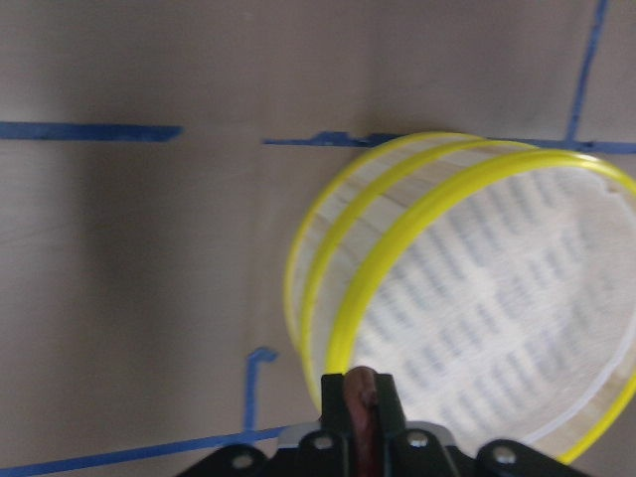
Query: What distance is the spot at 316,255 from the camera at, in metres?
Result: 0.270 m.
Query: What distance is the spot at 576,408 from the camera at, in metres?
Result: 0.304 m.
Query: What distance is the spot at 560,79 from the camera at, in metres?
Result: 0.355 m.
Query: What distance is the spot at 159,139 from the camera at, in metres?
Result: 0.282 m.
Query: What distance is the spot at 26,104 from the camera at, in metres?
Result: 0.256 m.
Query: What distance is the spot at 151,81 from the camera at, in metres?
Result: 0.272 m.
